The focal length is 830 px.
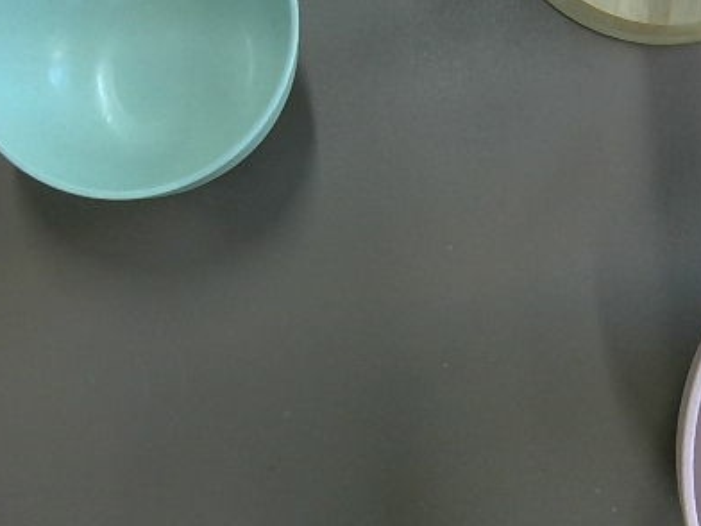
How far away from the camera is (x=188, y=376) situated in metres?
0.372

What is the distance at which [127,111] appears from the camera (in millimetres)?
379

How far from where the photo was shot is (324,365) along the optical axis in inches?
14.33

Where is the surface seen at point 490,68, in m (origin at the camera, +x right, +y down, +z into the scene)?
(0.063, -0.087, 0.367)

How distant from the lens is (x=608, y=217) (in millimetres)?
353

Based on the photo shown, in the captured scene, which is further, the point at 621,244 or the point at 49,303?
the point at 49,303

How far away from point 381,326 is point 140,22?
0.173 meters

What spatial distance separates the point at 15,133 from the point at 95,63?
56 mm

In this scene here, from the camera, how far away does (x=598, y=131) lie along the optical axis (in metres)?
0.358

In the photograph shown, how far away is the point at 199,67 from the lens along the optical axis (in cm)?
37.8

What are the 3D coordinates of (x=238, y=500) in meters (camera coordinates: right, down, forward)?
(-0.048, 0.102, 0.363)

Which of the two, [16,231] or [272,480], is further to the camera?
[16,231]

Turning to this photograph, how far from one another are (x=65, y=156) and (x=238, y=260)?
0.082 m

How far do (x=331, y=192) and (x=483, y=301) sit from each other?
0.083m

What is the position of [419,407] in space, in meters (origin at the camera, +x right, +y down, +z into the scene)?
(0.030, 0.062, 0.357)

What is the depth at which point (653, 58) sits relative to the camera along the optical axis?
0.358 m

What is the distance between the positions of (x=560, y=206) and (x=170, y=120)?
0.579 ft

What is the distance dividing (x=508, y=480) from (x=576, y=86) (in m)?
0.175

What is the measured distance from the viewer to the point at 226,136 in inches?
14.50

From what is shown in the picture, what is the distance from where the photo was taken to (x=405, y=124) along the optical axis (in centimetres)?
37.0
